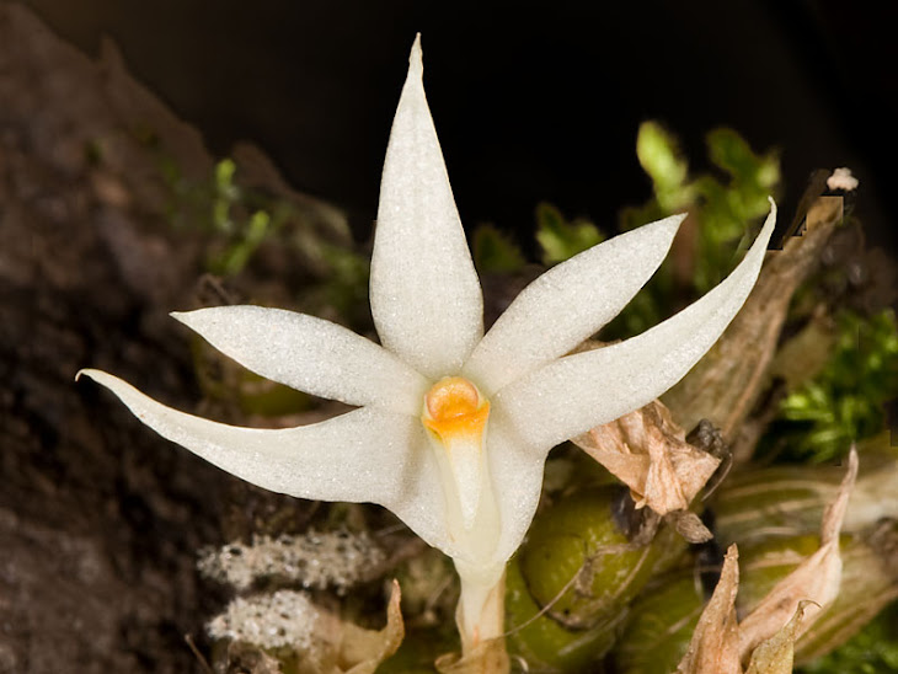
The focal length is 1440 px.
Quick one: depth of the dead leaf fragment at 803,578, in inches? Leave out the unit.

3

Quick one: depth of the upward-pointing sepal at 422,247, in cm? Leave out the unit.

6

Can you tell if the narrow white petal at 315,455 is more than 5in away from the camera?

no

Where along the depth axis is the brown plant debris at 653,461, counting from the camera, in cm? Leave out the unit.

6

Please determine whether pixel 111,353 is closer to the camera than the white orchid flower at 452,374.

no

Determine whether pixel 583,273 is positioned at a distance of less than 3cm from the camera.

no

